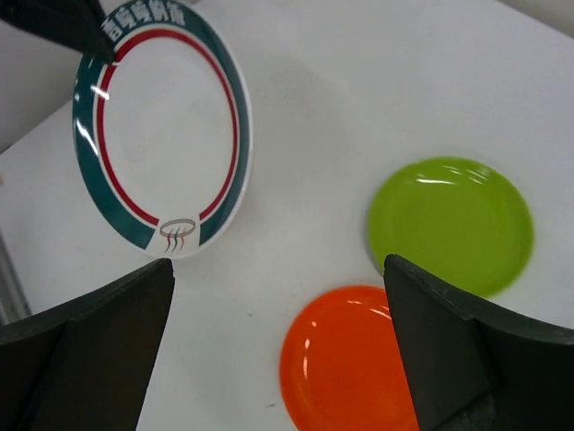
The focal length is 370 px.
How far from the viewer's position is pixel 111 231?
458 millimetres

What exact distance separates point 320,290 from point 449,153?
0.202m

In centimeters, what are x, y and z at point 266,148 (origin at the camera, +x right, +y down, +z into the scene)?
(-2.5, -8.2, 44.8)

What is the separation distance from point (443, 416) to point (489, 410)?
0.025m

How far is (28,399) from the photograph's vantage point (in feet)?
0.223

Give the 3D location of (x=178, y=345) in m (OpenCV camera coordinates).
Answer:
(-0.114, 0.137, 0.382)

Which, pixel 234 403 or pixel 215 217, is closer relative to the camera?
pixel 215 217

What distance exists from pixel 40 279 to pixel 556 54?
671 millimetres

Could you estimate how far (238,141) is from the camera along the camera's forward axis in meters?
0.247

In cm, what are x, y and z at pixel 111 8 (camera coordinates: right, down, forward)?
(-26.9, -31.5, 55.5)

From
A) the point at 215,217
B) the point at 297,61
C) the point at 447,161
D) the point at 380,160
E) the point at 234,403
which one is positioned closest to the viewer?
the point at 215,217

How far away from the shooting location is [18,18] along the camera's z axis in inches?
10.84

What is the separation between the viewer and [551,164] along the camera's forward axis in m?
0.360

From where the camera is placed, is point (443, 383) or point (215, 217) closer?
point (443, 383)

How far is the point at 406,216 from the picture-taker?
37.0 cm

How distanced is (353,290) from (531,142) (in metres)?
0.243

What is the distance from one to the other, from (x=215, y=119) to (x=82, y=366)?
0.687ft

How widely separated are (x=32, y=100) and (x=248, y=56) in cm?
36.0

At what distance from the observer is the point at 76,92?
0.314 metres

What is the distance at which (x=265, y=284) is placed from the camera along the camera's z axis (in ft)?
1.258

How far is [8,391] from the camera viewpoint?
63 millimetres

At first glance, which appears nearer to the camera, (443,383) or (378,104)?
(443,383)

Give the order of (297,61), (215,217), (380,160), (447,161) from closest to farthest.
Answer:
(215,217)
(447,161)
(380,160)
(297,61)
